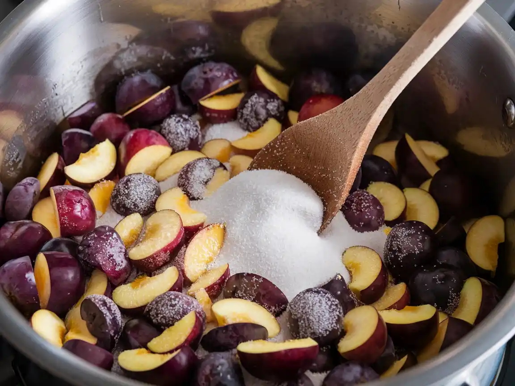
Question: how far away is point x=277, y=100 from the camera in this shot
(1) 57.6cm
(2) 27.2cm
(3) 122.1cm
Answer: (1) 57.6cm

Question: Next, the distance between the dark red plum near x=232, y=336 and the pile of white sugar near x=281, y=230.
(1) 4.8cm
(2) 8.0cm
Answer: (2) 8.0cm

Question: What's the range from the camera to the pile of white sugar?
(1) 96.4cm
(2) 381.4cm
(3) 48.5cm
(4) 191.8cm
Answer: (3) 48.5cm

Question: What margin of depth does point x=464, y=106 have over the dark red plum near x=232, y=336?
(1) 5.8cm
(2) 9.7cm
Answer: (2) 9.7cm

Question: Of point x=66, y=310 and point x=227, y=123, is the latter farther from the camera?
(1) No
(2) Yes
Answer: (2) Yes

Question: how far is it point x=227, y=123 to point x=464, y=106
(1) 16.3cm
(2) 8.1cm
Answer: (1) 16.3cm

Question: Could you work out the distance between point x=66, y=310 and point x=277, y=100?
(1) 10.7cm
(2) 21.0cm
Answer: (2) 21.0cm

